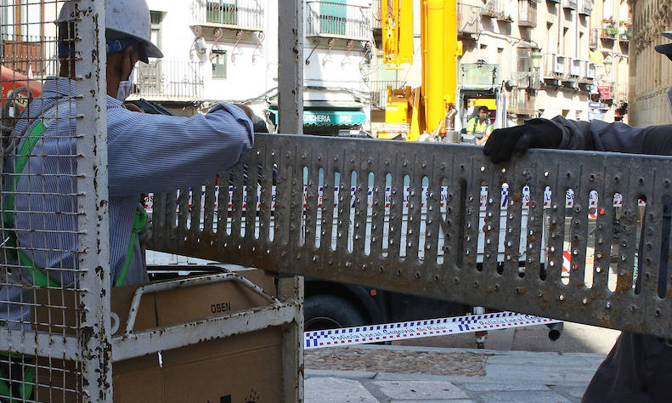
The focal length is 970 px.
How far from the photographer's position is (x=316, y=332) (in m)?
7.03

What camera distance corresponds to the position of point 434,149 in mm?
2237

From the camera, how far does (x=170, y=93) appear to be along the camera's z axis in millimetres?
28020

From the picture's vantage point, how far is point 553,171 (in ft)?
6.88

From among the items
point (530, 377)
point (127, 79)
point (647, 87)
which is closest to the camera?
point (127, 79)

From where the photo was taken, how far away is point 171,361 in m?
2.44

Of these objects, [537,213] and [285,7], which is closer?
[537,213]

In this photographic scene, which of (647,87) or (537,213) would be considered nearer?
(537,213)

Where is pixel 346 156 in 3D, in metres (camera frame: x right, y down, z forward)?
(0.02, -0.11, 2.39)

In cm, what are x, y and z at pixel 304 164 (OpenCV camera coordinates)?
(-8, -9, 245)

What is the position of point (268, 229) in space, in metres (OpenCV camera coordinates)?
(-0.18, 0.07, 2.55)

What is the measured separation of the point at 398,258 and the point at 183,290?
618 millimetres

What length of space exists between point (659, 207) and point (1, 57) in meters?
1.61

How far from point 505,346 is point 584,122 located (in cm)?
746

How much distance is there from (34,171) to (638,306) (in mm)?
1431

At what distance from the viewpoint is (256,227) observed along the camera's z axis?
2597 mm

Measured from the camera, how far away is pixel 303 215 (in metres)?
2.48

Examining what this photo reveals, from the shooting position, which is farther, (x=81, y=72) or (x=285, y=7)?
(x=285, y=7)

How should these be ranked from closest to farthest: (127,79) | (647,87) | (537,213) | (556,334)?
(537,213), (127,79), (556,334), (647,87)

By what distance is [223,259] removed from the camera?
105 inches

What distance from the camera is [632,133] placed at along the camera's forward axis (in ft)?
8.27

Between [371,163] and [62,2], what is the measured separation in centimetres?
84

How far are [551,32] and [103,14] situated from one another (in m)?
52.8
